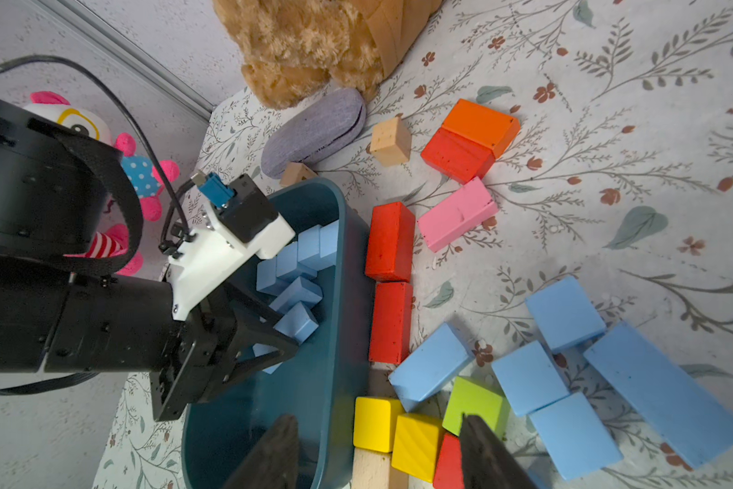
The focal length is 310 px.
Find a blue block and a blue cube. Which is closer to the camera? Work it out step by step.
Blue block: at (679, 408), depth ≈ 14.8 cm
Blue cube: at (570, 323), depth ≈ 17.0 cm
Compare the depths: 14.8 < 17.0
Answer: blue block
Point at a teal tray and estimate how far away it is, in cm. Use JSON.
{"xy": [314, 387], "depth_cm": 28.7}
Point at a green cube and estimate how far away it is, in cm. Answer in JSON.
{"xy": [472, 399], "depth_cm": 18.5}
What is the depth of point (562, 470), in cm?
15.3
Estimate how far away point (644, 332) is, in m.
0.17
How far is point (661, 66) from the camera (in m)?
0.21
